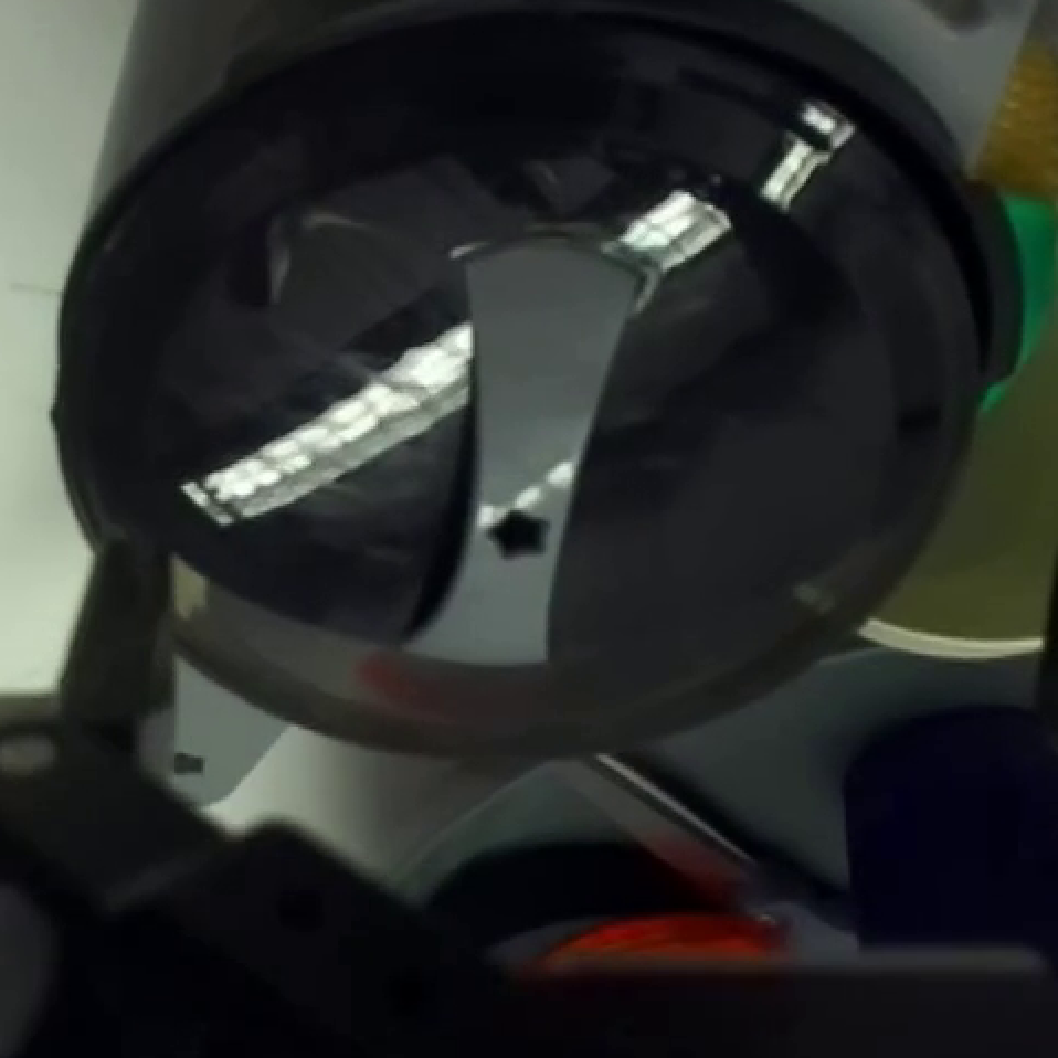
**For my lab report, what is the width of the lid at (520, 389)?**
around 0.108 m

